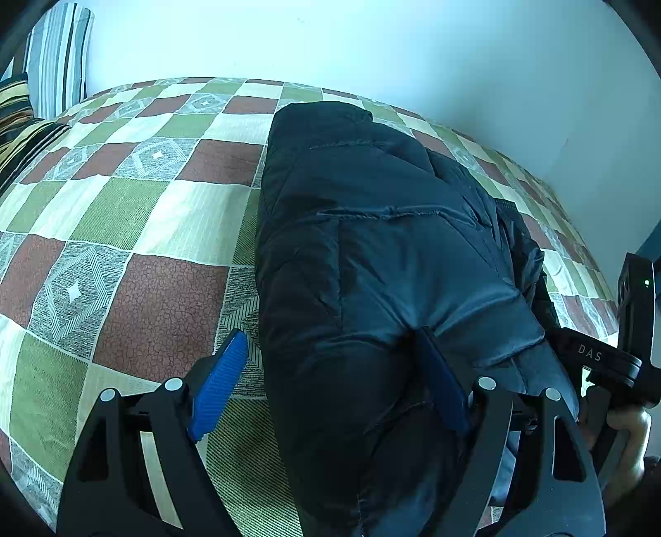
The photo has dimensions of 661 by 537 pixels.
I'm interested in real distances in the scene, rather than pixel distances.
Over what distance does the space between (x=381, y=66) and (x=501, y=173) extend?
0.456 meters

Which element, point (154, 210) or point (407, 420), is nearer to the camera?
point (407, 420)

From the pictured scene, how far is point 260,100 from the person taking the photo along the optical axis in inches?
16.87

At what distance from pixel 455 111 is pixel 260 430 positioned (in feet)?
2.969

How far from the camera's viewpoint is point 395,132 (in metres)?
0.195

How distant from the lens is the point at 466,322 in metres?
0.102

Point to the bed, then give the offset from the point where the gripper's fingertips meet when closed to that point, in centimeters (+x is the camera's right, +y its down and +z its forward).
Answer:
[123,215], offset (-21.8, -9.0, 6.7)

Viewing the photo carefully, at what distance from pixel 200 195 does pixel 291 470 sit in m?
0.262

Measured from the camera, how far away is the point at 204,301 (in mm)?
177

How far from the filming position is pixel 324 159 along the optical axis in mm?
162

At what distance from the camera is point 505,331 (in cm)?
9.7

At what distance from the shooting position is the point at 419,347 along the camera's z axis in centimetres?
9.6

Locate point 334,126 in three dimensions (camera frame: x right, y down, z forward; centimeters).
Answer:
(0.3, -11.9, 19.1)

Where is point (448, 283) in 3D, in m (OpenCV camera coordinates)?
(0.055, 0.008, 0.110)

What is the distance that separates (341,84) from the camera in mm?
588

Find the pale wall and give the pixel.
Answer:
[372, 41]

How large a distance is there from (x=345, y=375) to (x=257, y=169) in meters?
0.278

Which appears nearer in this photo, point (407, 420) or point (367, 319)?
point (407, 420)

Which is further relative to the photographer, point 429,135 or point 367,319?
point 429,135
